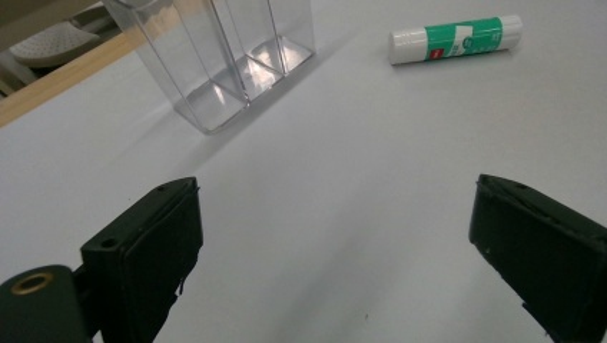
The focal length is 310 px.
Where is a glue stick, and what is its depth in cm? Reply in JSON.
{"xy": [437, 42], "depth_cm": 23.7}
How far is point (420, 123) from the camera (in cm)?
22.0
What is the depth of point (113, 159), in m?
0.243
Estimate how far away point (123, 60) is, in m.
0.322
